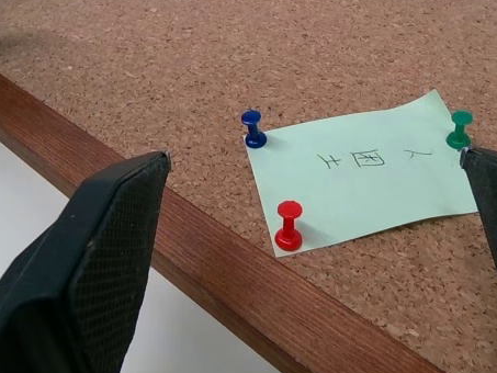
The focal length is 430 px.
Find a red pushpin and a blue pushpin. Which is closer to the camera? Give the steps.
Red pushpin: at (287, 226), depth ≈ 11.8 cm
Blue pushpin: at (252, 127), depth ≈ 14.6 cm
Compare the depths: 11.8 < 14.6
Answer: red pushpin
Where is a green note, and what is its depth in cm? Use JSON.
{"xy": [365, 168], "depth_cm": 14.0}
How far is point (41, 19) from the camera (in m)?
0.223
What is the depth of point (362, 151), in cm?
14.5
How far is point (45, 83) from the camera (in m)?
0.180
